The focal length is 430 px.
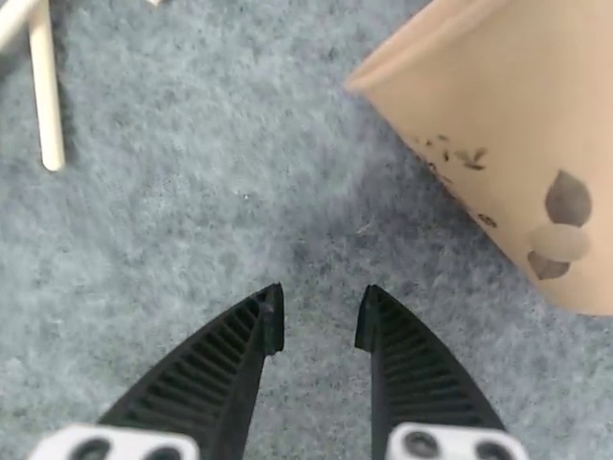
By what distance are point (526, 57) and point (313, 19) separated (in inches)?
3.13

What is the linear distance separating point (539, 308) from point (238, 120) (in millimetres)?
124

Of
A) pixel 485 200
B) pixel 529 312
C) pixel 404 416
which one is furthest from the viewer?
pixel 529 312

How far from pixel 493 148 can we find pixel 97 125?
0.113 m

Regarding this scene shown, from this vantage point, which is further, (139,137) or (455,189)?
(139,137)

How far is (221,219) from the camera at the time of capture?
13.9cm

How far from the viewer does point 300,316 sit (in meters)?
0.145

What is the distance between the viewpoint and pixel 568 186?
9.2 centimetres

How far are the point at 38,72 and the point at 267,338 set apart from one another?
0.102 meters

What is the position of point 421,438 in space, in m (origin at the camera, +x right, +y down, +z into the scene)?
(0.018, 0.036, 0.075)

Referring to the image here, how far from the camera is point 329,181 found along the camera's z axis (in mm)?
142

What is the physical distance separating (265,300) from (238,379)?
0.098ft

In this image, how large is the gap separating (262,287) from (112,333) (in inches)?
1.95

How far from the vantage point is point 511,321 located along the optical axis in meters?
0.155

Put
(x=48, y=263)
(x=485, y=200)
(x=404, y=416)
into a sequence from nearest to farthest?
(x=404, y=416) < (x=485, y=200) < (x=48, y=263)

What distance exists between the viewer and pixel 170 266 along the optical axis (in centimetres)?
13.8

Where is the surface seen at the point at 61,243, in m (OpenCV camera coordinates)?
(-0.079, 0.004, 0.134)

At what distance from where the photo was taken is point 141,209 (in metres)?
0.136

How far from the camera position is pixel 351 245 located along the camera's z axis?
0.145 m

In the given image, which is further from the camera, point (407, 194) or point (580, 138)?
point (407, 194)

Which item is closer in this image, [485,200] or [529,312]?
[485,200]

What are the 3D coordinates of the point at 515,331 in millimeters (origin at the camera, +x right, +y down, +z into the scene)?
(71, 36, 155)

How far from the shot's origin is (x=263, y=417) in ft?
0.478
